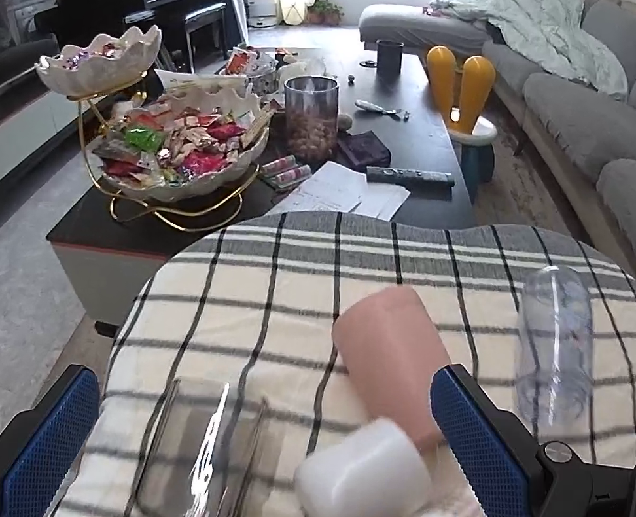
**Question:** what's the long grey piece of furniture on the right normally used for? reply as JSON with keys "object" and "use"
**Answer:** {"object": "sofa", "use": "sitting or lounging on"}

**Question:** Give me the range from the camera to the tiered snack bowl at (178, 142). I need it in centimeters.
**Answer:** The tiered snack bowl at (178, 142) has a depth from the camera of 57.9 cm.

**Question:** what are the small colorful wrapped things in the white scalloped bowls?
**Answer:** wrapped candies or snacks

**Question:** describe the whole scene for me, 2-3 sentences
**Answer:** It's a living room seen from behind a gripper with two blue textured pads, over a surface covered in a cream cloth with dark checks. A pink cylindrical cup, a white rounded object and clear containers are on the cloth. Behind it is a dark coffee table with a two-level candy stand, papers and assorted clutter, with a grey sofa along the right.

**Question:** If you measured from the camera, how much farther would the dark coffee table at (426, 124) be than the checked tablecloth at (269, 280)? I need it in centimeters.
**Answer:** The depth gap between the checked tablecloth at (269, 280) and the farther dark coffee table at (426, 124) is 50.4 cm.

